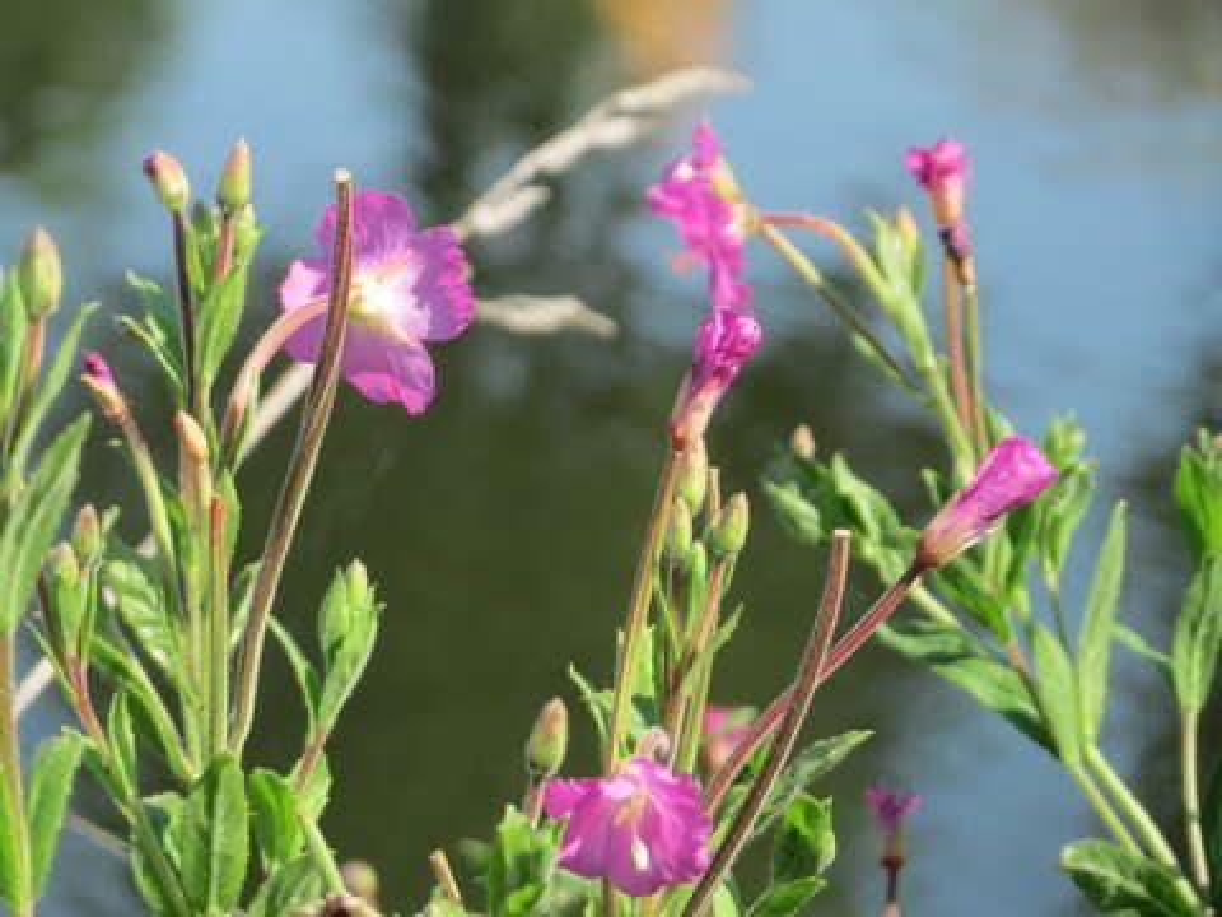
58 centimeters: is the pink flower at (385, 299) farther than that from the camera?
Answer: no
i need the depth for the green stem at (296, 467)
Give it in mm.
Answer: About 361 millimeters from the camera.
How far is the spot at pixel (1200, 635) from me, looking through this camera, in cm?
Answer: Estimated at 59.7 centimeters.
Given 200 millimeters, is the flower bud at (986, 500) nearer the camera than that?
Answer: no
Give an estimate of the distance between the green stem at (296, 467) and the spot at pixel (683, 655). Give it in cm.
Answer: About 5.9 centimeters, straight-line.
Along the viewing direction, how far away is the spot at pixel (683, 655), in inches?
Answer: It's about 15.5 inches away.
